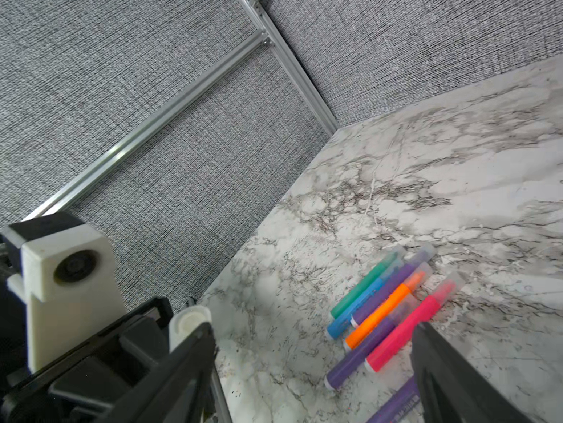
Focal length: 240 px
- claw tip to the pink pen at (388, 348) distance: 19.6 cm
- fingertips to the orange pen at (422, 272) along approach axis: 16.0 cm
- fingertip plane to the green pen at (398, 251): 20.8 cm
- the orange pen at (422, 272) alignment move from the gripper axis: 12.5 cm right and 11.1 cm down
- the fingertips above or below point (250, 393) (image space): above
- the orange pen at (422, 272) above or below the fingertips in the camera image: above
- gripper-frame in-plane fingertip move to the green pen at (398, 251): 11.1 cm right and 11.8 cm down
